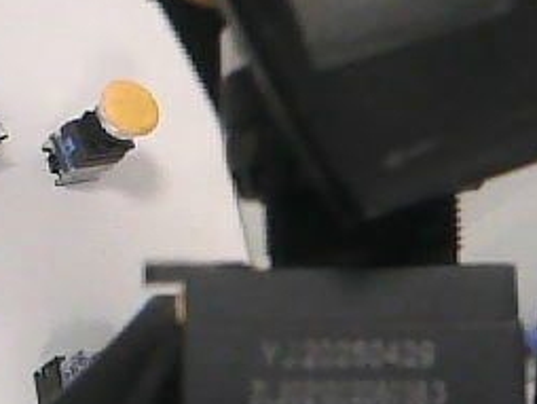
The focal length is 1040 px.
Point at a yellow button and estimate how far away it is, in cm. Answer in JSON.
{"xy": [130, 111], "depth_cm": 62.9}
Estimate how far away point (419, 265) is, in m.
0.104
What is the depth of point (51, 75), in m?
0.701
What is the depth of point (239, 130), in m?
0.108
